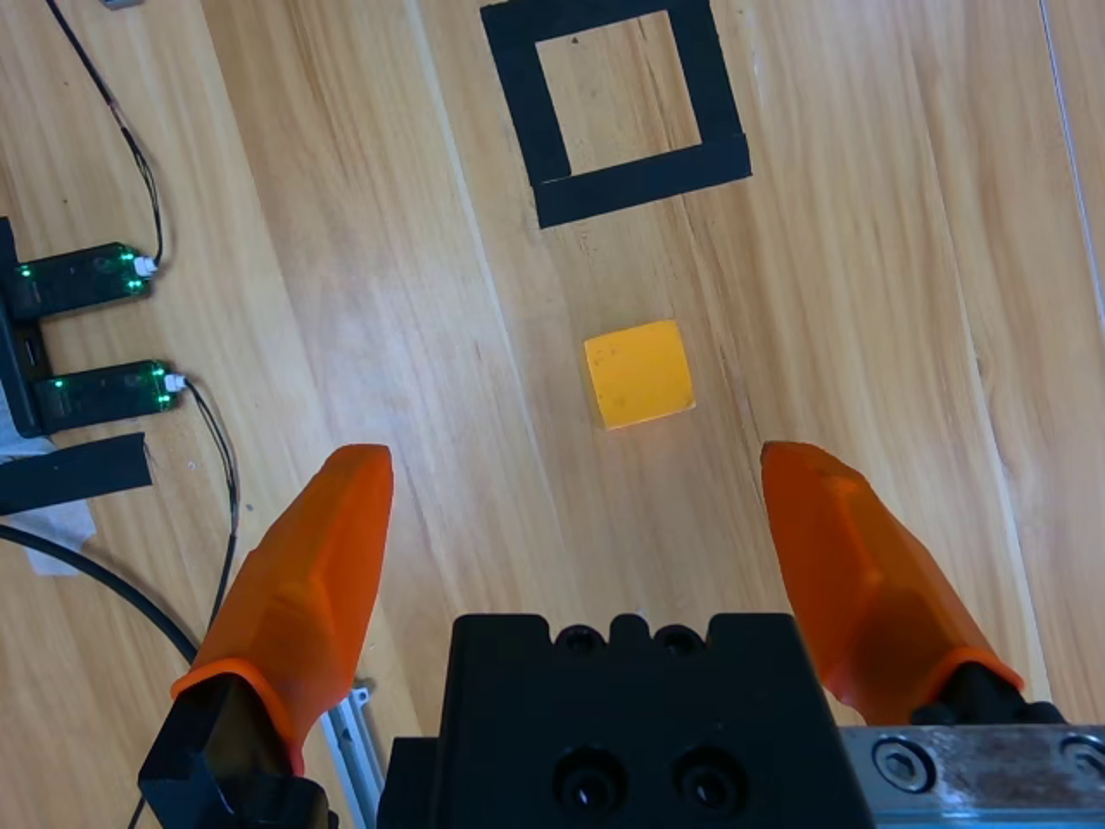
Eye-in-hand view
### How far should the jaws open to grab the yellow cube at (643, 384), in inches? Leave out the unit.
1.5

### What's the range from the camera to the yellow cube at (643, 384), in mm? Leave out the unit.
279

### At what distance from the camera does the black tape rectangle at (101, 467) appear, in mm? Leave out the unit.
307

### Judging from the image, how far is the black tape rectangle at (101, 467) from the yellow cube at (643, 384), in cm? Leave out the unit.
24.9

